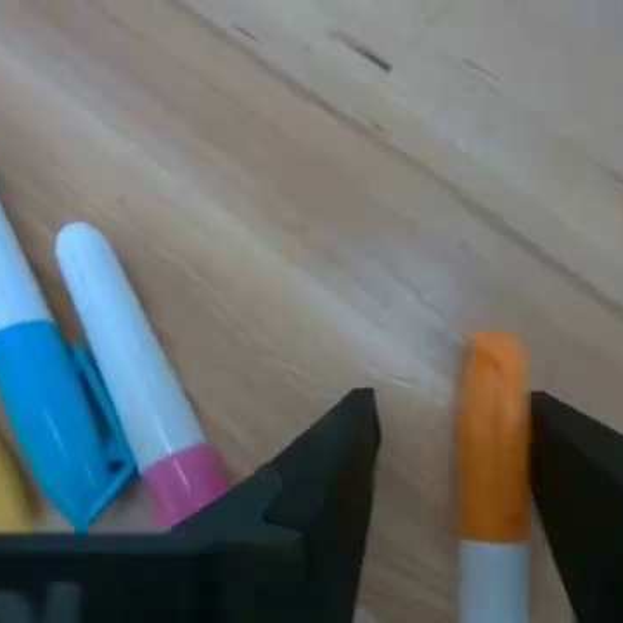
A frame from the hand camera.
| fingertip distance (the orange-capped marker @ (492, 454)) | 1.6 cm |
